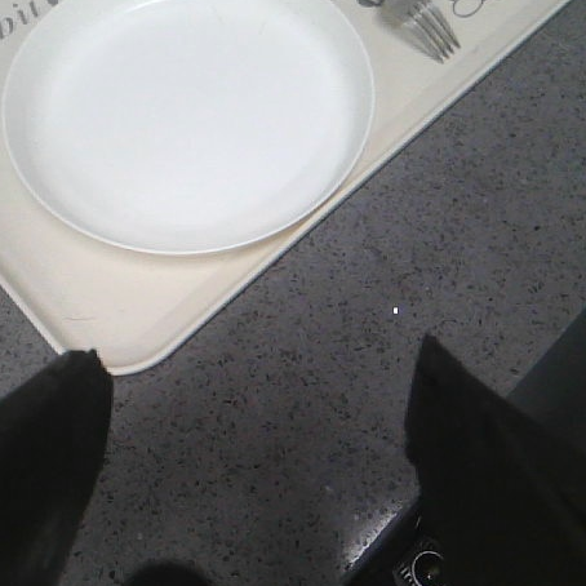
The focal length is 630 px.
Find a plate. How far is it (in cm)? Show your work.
Pixel: (187, 111)
Edges: (3, 113), (372, 113)
Span in pixels = 372 − 3 = 369 px
Actual span ≈ 18.3 cm
Distance from the camera = focal length × actual span / span in pixels = 630 × 18.3 / 369 = 31.2 cm
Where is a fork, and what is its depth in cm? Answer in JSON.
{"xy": [411, 10], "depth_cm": 36.2}
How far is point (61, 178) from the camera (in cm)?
31.6
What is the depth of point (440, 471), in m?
0.102
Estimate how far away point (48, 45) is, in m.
0.340
